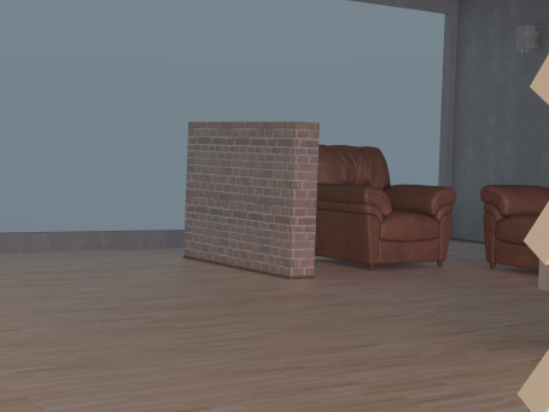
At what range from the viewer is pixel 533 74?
33.4 feet

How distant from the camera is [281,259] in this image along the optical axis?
7272 mm

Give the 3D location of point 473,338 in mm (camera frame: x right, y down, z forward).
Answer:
(946, 629, 5102)

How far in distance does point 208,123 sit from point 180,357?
3836 millimetres

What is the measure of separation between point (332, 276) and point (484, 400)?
145 inches

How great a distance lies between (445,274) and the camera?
7.80m

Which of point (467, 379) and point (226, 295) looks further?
point (226, 295)

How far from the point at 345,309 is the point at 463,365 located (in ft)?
4.93

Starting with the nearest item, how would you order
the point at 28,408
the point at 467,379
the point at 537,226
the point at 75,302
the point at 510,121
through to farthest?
the point at 537,226 → the point at 28,408 → the point at 467,379 → the point at 75,302 → the point at 510,121

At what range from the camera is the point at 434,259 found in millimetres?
8257

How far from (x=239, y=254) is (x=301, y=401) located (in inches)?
158

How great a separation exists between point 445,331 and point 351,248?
2765 millimetres

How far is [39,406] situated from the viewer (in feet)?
11.5

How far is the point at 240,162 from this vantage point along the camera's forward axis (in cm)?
768

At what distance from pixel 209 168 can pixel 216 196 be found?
232 mm

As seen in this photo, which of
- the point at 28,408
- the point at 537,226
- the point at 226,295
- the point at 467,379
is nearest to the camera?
the point at 537,226

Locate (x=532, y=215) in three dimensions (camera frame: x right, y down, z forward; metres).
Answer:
(1.93, 0.07, 7.99)

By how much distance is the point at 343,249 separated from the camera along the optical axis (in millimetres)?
8110

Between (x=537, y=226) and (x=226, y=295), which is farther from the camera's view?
(x=226, y=295)

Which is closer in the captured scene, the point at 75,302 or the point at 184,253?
the point at 75,302

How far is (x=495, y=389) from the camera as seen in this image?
13.1 ft

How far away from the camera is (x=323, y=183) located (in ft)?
27.6

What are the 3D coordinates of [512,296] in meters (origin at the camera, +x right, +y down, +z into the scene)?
(1.49, 0.56, 6.71)
